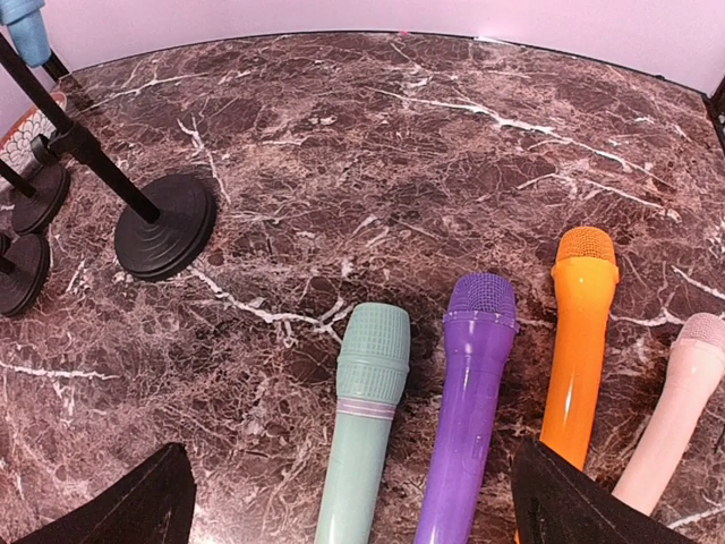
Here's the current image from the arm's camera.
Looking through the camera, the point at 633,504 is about 6.6 inches away.
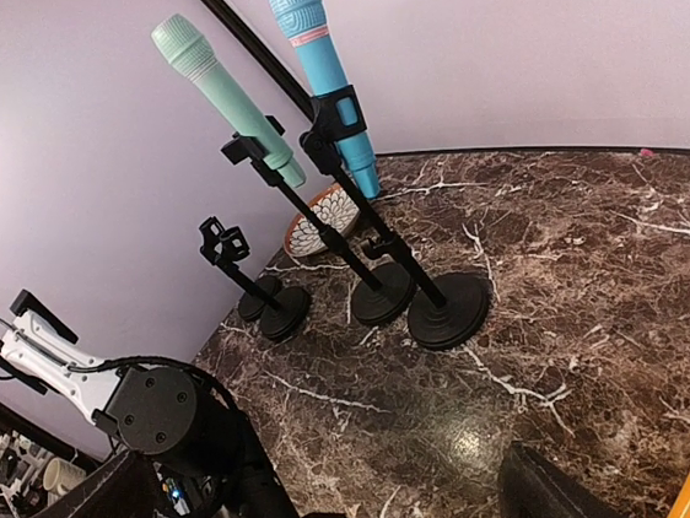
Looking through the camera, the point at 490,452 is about 14.6 inches away.
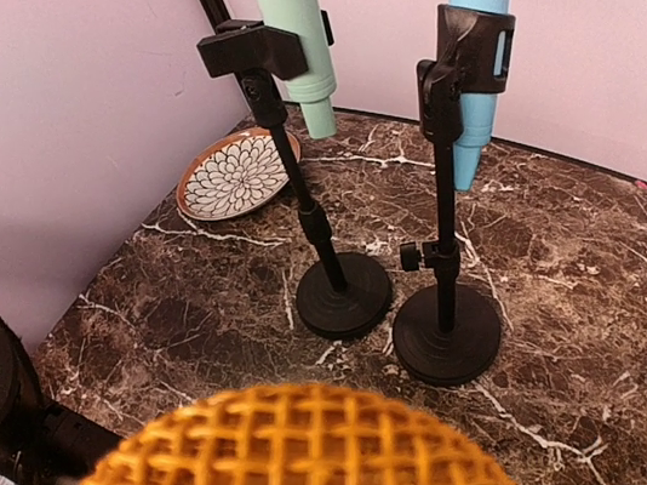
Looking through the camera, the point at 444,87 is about 7.5 inches away.
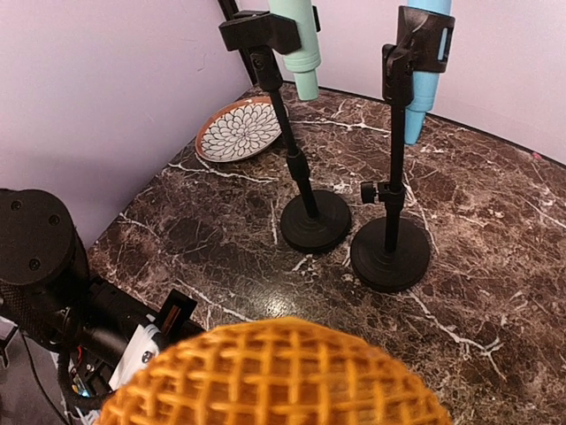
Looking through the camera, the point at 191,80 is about 27.0 inches away.
